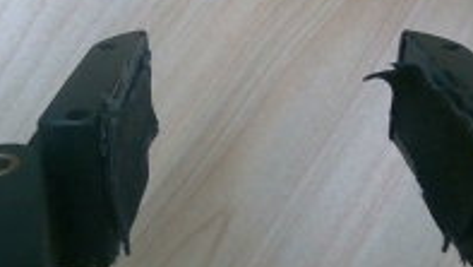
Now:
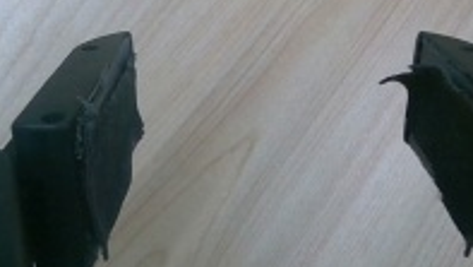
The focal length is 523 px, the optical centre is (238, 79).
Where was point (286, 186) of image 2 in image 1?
[266, 264]
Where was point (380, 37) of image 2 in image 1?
[368, 85]
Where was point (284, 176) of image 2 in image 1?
[264, 253]
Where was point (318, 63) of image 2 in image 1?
[298, 121]
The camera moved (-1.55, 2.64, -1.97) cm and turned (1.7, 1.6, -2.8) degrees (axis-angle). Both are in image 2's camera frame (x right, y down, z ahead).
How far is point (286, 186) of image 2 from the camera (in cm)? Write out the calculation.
In image 1: (266, 264)
Lens distortion: small
With the camera's turn undone = (266, 264) rotated by (-1.7, -1.6, 2.8) degrees = (242, 282)
Parallax in y = 282 - 186 = 96 px
Pixels from centre = 282 - 79 = 203 px
Depth = (focal length · move down - pixels from centre · move ahead) / parallax = (523 · 2.64 - 203 · (-1.97)) / 96 = (1380.72 - (-399.91)) / 96 = 1780.63 / 96 = 18.5 cm
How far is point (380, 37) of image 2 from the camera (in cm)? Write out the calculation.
In image 1: (368, 85)
Lens distortion: small
With the camera's turn undone = (368, 85) rotated by (-1.7, -1.6, 2.8) degrees = (352, 106)
Parallax in y = 106 - 37 = 69 px
Pixels from centre = 106 - 79 = 27 px
Depth = (focal length · move down - pixels from centre · move ahead) / parallax = (523 · 2.64 - 27 · (-1.97)) / 69 = (1380.72 - (-53.19)) / 69 = 1433.91 / 69 = 20.8 cm
